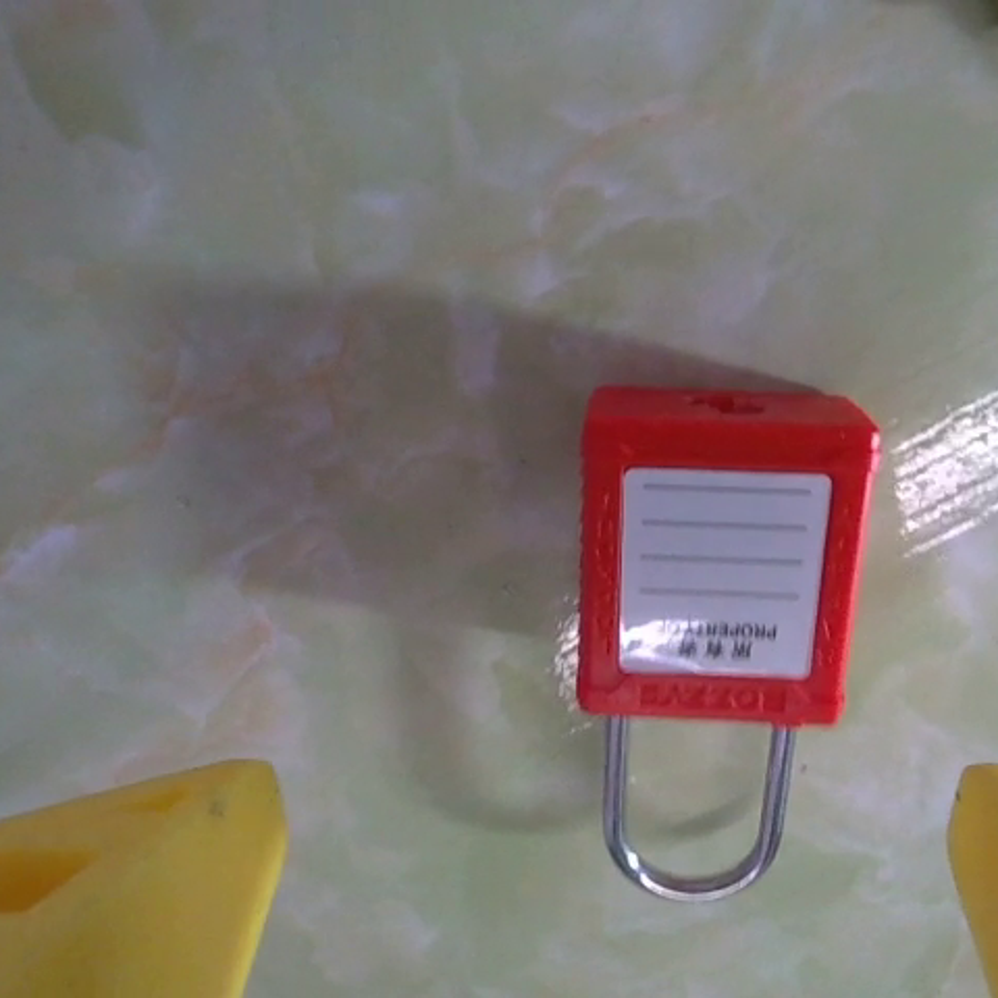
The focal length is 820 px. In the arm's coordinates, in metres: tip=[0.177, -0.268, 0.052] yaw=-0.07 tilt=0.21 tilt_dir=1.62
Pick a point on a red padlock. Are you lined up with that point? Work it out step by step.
Red padlock: at (724, 558)
Spot straight below the gripper: (620, 663)
Gap right in the picture ~ 0.014 m
Gap up in the picture ~ 0.016 m
Picture right, in the arm's axes = (cos(yaw), sin(yaw)) = (cos(-0.07), sin(-0.07)) = (0.998, -0.070)
Picture up, in the arm's axes = (-sin(yaw), cos(yaw)) = (0.070, 0.998)
Move = gap right * picture right + gap up * picture up = 0.014 * (0.998, -0.070) + 0.016 * (0.070, 0.998) = (0.015, 0.015) m
Target = tip + move = (0.177, -0.268) + (0.015, 0.015) = (0.192, -0.253) m
Length of the move = sqrt(0.015**2 + 0.015**2) = 0.021 m
Lined up (within 0.02 m)? 0.021 >= 0.02, so no
